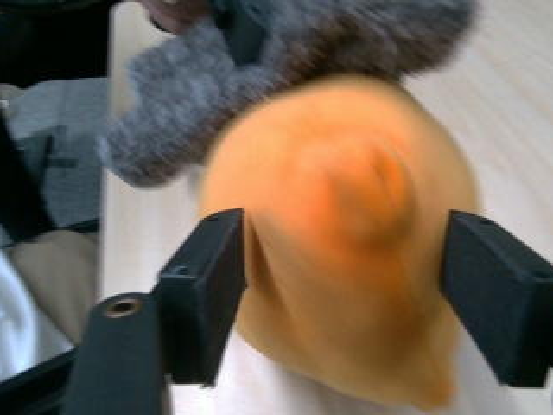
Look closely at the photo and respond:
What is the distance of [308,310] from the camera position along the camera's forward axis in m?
0.105

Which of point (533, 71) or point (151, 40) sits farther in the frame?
point (151, 40)

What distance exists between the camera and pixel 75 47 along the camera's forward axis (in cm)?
121.6

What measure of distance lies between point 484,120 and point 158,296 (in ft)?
0.905

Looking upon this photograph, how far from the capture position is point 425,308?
0.301 feet

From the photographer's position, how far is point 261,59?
0.415 ft

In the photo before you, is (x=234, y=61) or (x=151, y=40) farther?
(x=151, y=40)

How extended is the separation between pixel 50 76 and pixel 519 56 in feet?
4.532

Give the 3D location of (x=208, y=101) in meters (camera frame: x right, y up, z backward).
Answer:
(-0.024, 0.038, -0.138)

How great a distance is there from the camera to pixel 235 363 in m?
0.185

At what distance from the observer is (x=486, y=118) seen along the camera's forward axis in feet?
0.874

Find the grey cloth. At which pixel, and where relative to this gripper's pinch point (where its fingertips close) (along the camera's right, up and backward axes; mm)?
[287, 59], offset (-14, 54, -8)

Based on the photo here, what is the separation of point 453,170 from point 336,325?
2.37 inches

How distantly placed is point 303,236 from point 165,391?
6.0cm

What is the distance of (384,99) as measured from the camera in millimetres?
116

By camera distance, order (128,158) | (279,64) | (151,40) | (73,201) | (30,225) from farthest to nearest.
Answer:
(73,201) → (30,225) → (151,40) → (128,158) → (279,64)

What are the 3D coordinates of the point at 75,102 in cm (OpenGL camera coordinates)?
(-77.4, 40.4, -151.3)

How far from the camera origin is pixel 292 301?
9.9 cm
